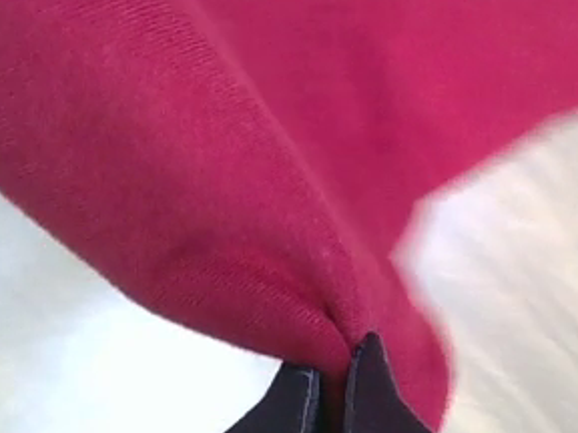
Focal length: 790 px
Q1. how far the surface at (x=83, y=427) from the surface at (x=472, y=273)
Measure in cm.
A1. Straight line: 16.2 centimeters.

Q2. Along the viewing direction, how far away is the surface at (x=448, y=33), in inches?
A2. About 11.5 inches.

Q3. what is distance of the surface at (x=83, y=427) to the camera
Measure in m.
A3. It's roughly 0.299 meters from the lens.

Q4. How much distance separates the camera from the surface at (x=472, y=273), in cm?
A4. Maybe 31.8 centimeters.

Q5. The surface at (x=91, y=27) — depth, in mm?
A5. Somewhere near 126 millimeters.

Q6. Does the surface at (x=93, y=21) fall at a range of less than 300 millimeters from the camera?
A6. yes

